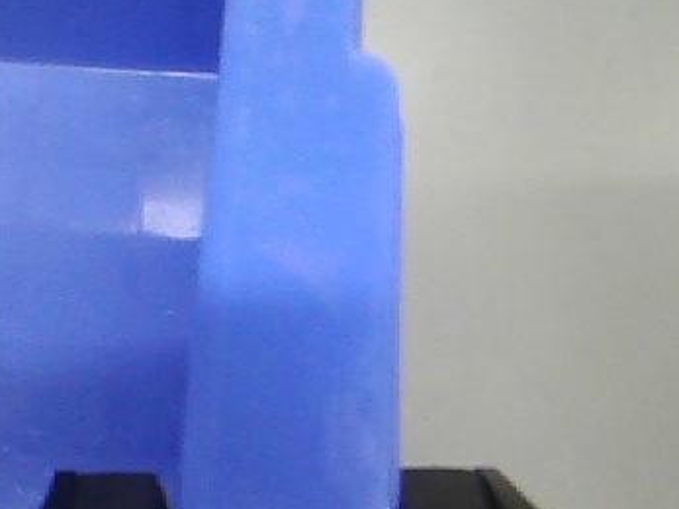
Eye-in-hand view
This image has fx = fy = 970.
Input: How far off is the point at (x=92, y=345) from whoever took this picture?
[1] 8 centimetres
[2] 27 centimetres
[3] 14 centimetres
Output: 2
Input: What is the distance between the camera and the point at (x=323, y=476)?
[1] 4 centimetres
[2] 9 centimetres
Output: 2
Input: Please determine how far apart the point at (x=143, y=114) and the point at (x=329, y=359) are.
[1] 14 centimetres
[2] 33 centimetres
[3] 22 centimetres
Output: 3
